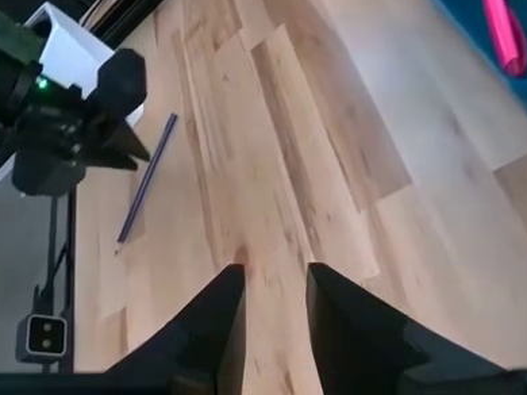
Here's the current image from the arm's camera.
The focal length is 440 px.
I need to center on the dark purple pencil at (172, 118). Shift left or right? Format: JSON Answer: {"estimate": "left"}
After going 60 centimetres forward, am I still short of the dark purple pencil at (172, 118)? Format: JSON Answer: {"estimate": false}
